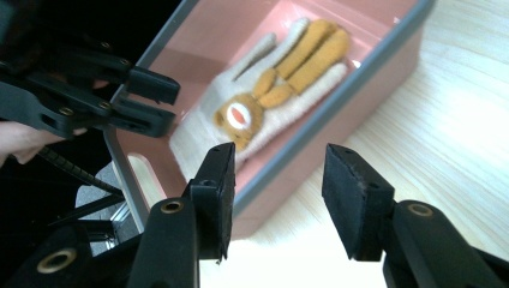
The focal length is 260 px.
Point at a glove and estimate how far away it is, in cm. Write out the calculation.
Position in the image: (258, 96)
Edge pixels: (179, 163), (339, 28)
Span in the image = √((339 − 179)² + (163 − 28)²) = 209 px
Physical span ≈ 20.2 cm
Depth = focal length × physical span ÷ span in the image = 260 × 20.2 ÷ 209 = 25.1 cm
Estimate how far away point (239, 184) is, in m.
0.268
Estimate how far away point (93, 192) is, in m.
1.284
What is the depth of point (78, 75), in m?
0.200
